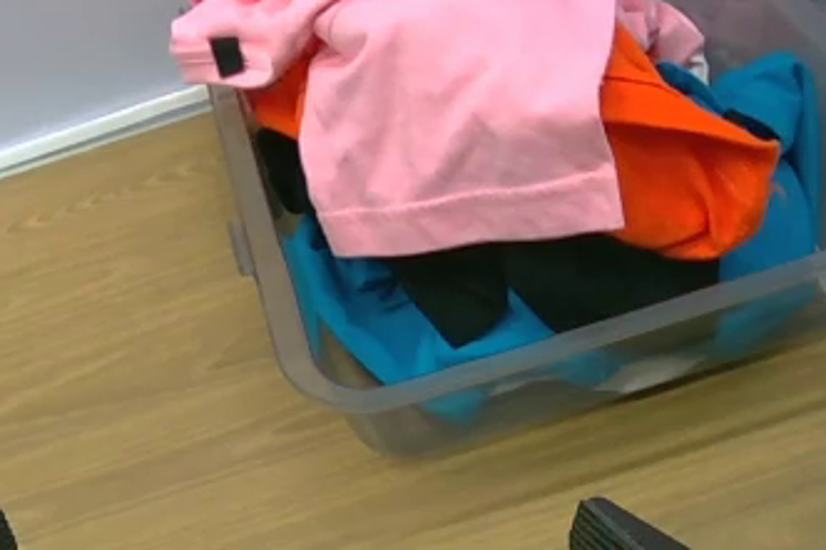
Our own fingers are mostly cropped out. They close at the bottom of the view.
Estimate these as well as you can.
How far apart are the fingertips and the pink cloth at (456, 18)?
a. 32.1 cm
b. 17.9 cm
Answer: a. 32.1 cm
